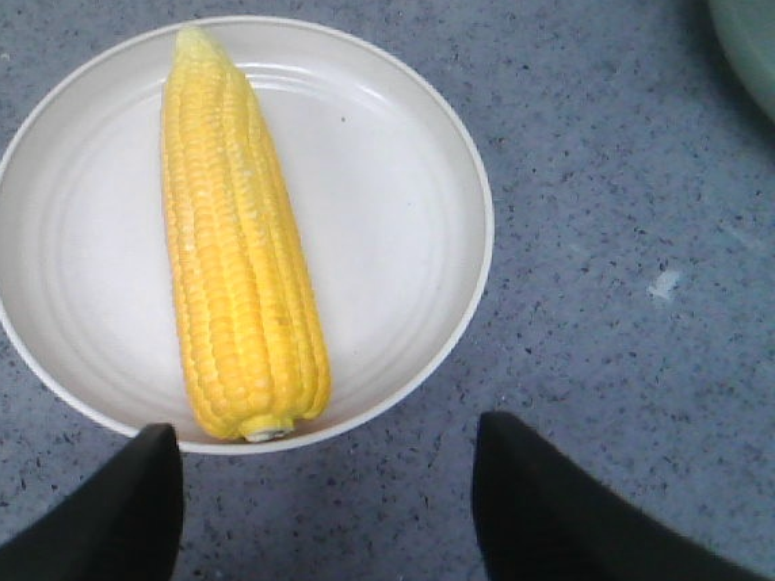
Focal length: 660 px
Lining the jaws up with the green plate located at (743, 18) requires a translation of 19.0 cm to the right and 7.6 cm up.
To aim the arm at the white plate located at (385, 172), jog it 2.9 cm to the right and 1.3 cm up.
I need to move sideways to line up with the cob located at (255, 363), and the move is 2.1 cm to the left.
The approach-axis offset between the TCP and the green plate located at (743, 18) is 22.1 cm.
